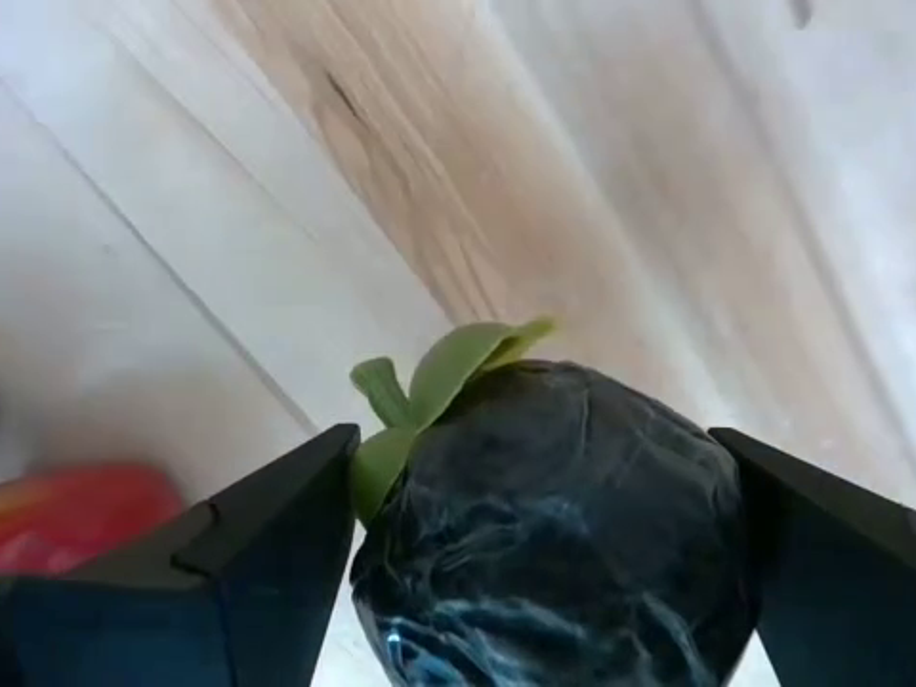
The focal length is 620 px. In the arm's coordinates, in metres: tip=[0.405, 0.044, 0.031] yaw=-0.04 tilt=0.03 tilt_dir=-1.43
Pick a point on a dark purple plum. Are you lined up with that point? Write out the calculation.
Dark purple plum: at (552, 504)
Spot straight below the gripper: (538, 448)
Gap right in the image: about -0.001 m
Gap up in the image: about 0.010 m, after correcting for the viewing angle (in raw pixels, the point is below the landing spot)
Image right, in the arm's axes = (cos(yaw), sin(yaw)) = (cos(-0.04), sin(-0.04)) = (0.999, -0.040)
Image up, in the arm's axes = (-sin(yaw), cos(yaw)) = (0.040, 0.999)
Move = gap right * image right + gap up * image up = -0.001 * (0.999, -0.040) + 0.010 * (0.040, 0.999) = (-0.001, 0.010) m
Target = tip + move = (0.405, 0.044) + (-0.001, 0.010) = (0.404, 0.054) m
Length of the move = sqrt((-0.001)^2 + 0.010^2) = 0.010 m
Lined up (within 0.02 m)? 0.010 < 0.02, so yes
